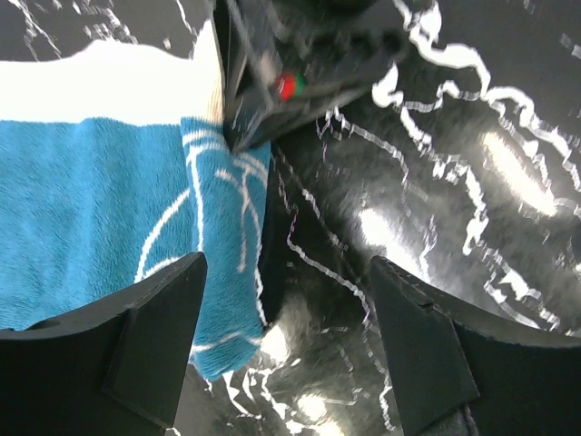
Prompt: Which side of the fingers is the towel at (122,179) on, and how far over? Answer in millimetres. Use signs: + is right.
Response: -102

Prompt: Along the direction of approach, how far does the towel lie ahead of the tips? Answer in millimetres.
Response: 76

